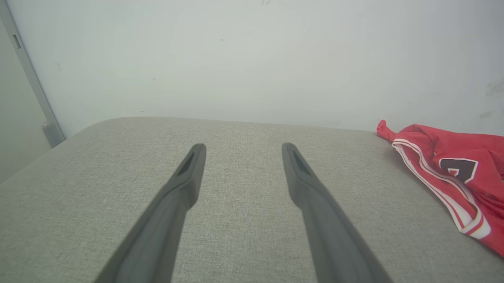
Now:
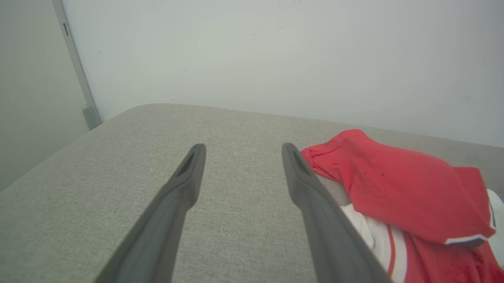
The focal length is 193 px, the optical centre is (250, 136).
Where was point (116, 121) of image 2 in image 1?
[72, 142]
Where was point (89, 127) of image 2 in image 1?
[52, 145]
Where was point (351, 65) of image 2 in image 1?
[324, 67]
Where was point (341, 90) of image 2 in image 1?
[316, 92]
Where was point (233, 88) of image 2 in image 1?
[206, 96]
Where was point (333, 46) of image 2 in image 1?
[305, 48]
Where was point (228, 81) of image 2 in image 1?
[200, 89]
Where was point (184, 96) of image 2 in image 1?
[154, 106]
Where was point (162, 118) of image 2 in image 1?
[124, 135]
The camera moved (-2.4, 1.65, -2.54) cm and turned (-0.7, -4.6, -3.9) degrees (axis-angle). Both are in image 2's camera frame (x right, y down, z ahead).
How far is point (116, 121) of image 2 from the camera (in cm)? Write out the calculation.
Same point in image 1: (72, 142)
Lens distortion: too large to triangulate
Depth by eye ≈ 41.5 cm
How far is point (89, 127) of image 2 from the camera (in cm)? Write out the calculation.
Same point in image 1: (52, 145)
Lens distortion: too large to triangulate
Depth by eye ≈ 75.8 cm
